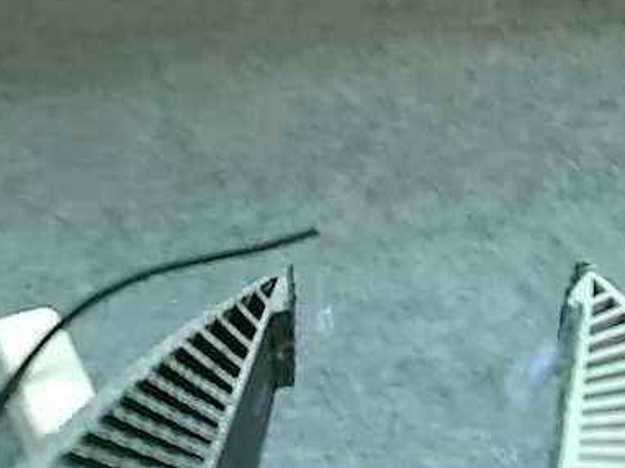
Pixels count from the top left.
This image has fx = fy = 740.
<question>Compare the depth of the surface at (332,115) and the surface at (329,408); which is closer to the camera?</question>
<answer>The surface at (329,408) is in front.</answer>
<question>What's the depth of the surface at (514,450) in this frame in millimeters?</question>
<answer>Looks like 224 mm.</answer>
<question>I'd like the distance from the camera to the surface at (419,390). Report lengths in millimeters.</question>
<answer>Close to 238 mm.</answer>
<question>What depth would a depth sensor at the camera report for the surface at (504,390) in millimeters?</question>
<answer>Approximately 235 mm.</answer>
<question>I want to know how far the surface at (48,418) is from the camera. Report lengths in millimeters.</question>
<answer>219 mm from the camera.</answer>
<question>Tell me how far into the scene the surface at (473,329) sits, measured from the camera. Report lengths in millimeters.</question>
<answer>Its depth is about 250 mm.</answer>
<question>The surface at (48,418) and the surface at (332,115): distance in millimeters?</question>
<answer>About 170 mm, straight-line.</answer>
